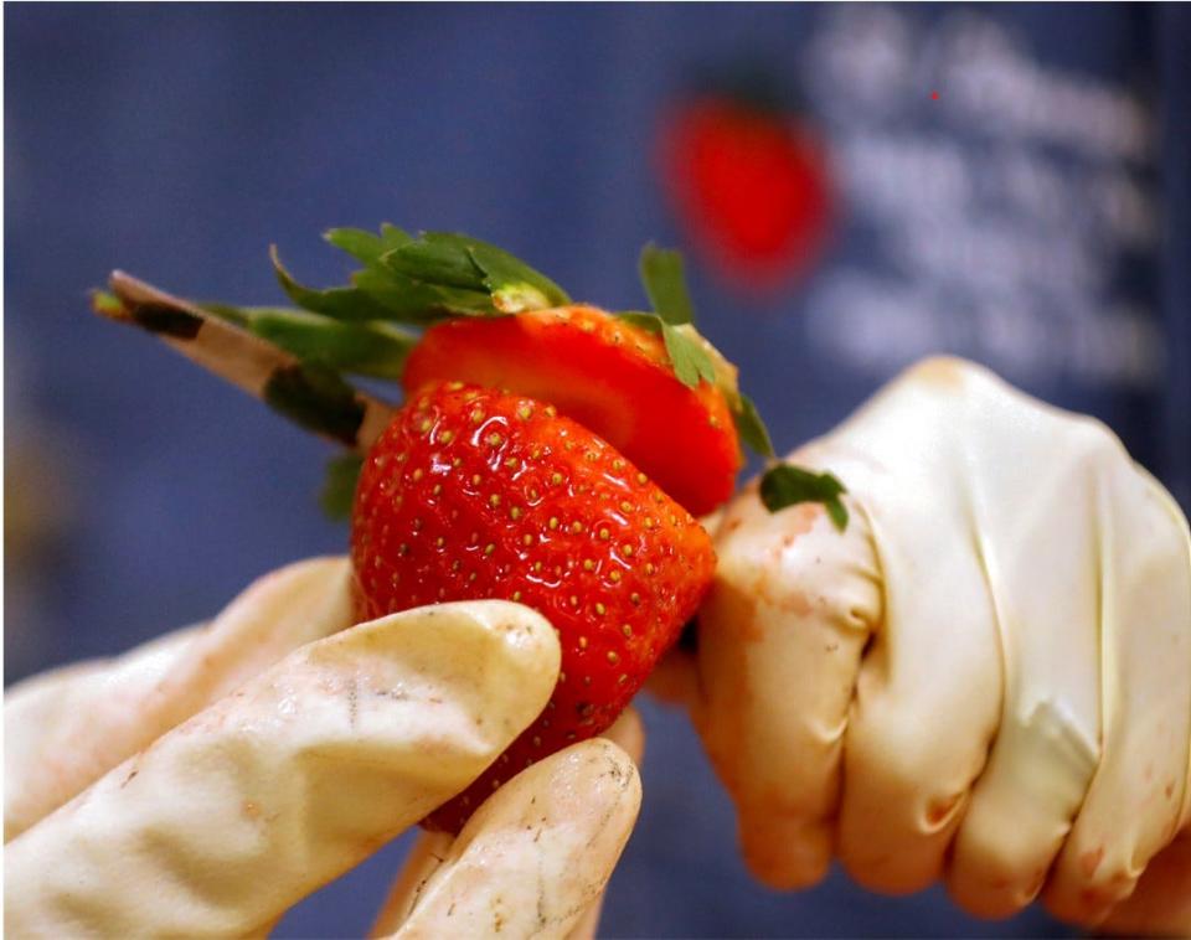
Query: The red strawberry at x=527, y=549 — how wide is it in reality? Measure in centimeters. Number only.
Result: 4.6
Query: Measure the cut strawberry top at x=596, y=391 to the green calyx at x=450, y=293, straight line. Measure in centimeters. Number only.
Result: 2.3
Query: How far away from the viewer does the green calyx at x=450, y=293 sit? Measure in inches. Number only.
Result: 9.6
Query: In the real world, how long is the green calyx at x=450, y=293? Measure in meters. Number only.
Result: 0.073
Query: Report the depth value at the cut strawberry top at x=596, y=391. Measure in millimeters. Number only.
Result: 242
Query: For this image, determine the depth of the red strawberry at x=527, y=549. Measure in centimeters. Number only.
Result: 22.9
